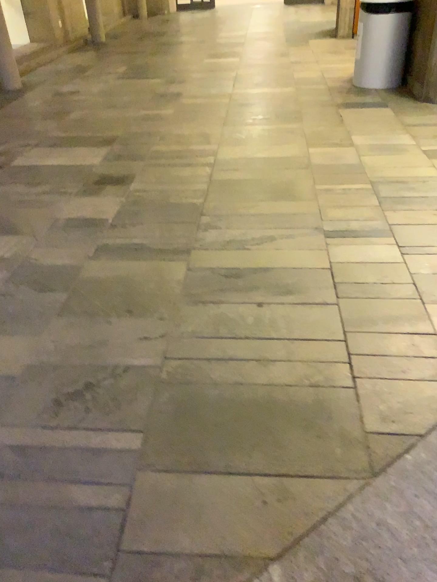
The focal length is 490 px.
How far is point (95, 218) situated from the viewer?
249 cm

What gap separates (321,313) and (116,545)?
102 cm

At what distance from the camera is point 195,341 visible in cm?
167

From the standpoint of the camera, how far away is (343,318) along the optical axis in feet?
5.68

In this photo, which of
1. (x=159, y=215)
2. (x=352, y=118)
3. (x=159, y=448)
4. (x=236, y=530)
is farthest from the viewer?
(x=352, y=118)

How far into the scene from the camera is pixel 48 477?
1.25 meters

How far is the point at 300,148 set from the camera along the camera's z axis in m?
3.25

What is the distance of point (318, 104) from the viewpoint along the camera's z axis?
4.16 meters

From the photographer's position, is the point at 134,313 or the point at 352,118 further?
the point at 352,118

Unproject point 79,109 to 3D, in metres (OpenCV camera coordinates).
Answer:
(-1.27, -1.62, 4.48)

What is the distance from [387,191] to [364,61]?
7.64ft

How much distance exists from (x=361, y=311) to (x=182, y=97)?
354cm

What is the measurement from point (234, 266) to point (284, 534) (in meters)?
1.15

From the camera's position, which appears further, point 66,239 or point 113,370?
point 66,239

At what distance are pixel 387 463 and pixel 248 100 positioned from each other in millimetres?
3818

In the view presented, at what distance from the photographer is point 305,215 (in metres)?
2.41

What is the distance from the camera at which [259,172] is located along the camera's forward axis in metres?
2.91

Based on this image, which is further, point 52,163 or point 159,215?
point 52,163

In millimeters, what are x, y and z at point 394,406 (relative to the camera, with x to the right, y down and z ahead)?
(501, 348, 1385)

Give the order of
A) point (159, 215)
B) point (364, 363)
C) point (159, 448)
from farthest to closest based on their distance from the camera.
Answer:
point (159, 215) → point (364, 363) → point (159, 448)

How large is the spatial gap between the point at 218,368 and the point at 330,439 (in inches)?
16.3

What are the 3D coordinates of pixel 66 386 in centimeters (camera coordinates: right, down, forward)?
(-47, 32, 151)

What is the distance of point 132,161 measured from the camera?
10.4 feet
